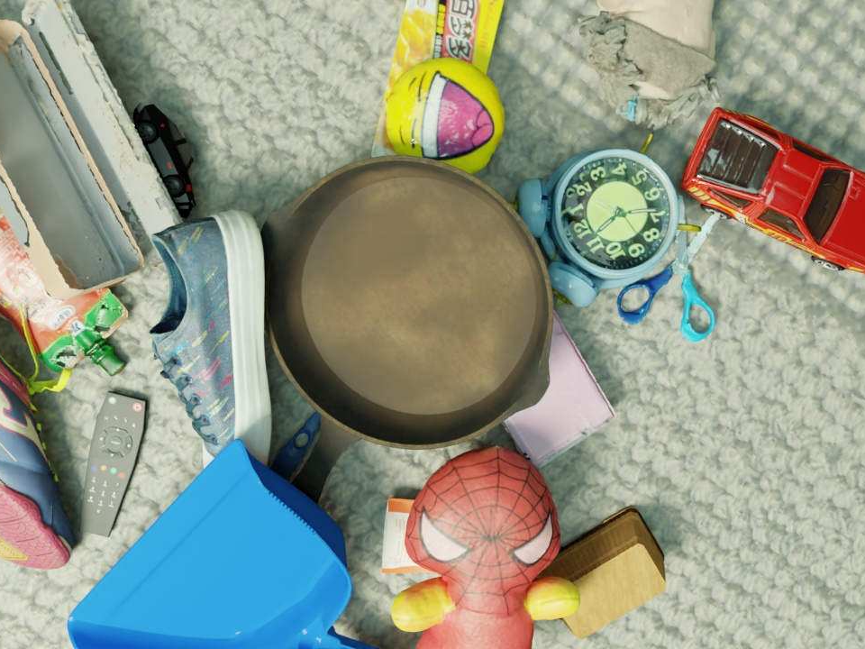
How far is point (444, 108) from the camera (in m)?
0.623
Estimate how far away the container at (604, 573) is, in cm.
72.1
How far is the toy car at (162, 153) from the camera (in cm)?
65.8
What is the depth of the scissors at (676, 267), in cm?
71.2
